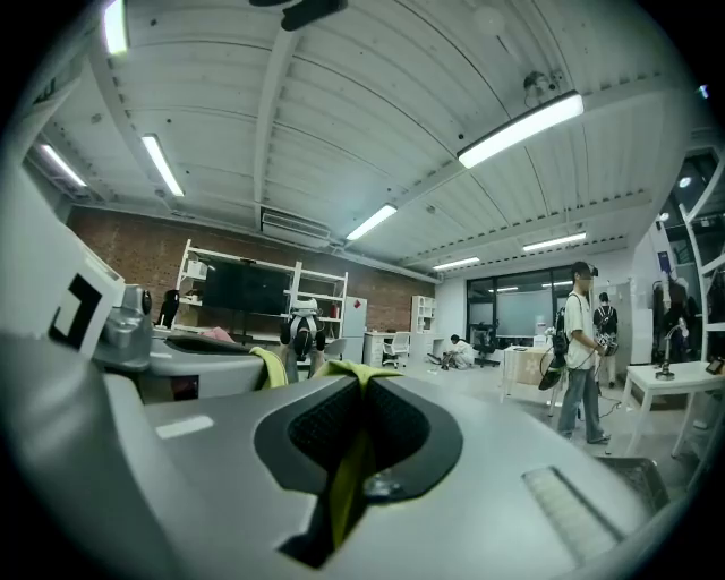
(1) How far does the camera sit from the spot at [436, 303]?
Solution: Depth: 5.23 m.
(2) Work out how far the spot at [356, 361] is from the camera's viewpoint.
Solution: 3.25 m or so.
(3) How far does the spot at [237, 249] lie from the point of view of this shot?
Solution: It's roughly 2.77 m from the lens.
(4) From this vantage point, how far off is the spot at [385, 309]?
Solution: That's 4.48 m.
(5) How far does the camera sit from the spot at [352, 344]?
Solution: Depth: 3.25 m.
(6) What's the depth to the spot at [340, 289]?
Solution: 3.54 m, roughly.
